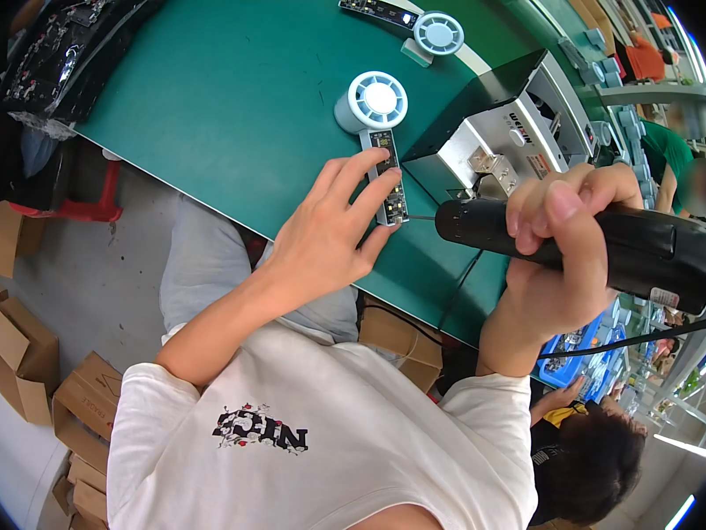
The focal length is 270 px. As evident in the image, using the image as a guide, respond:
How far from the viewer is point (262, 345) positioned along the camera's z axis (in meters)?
0.362

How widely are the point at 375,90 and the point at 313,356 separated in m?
0.316

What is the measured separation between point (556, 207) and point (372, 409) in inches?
10.41

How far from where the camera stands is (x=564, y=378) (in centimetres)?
51.6

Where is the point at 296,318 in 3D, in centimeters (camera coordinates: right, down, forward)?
(-9.4, 9.0, 44.2)

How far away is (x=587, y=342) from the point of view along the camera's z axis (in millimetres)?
518

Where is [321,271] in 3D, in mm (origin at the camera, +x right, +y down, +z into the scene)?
(-28, 5, 235)

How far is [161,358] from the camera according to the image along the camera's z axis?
258 mm

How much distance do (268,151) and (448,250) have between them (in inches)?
9.76

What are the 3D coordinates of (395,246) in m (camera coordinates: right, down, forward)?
(0.050, -0.022, 0.314)

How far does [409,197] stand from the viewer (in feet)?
0.982

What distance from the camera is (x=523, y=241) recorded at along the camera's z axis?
0.380 feet

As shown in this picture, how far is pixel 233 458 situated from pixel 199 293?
1.057 ft

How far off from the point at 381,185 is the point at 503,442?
0.989 ft

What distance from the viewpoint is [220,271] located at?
0.453m

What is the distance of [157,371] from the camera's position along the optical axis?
0.230 meters

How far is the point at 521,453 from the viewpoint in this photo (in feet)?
0.664

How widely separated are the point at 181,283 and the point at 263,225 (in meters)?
0.279
